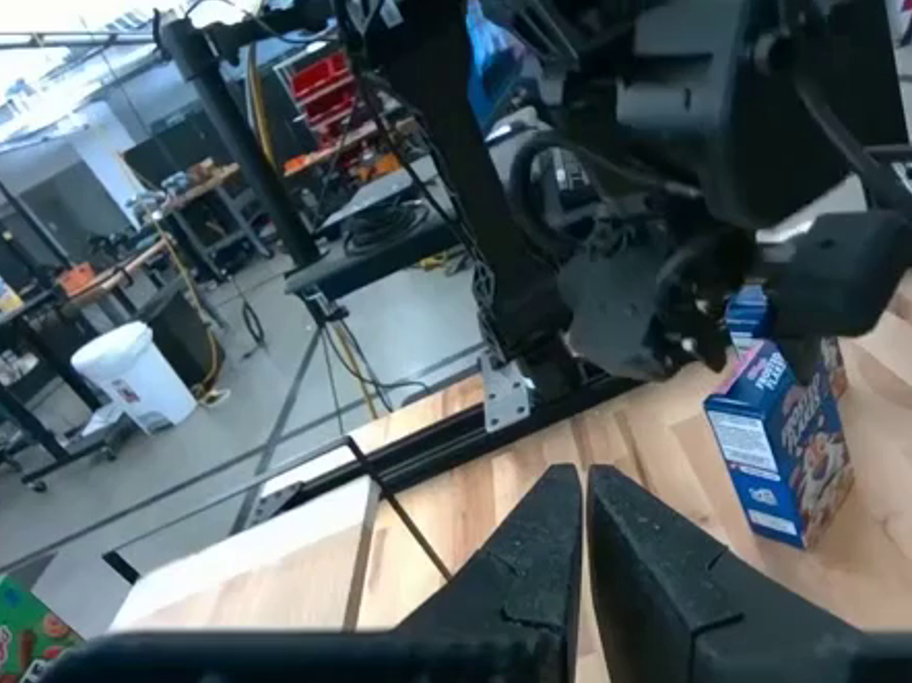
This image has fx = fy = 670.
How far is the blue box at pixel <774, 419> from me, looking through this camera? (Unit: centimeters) 38.8 centimeters, roughly.
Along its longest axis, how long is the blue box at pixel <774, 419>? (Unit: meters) It's about 0.130 meters long.
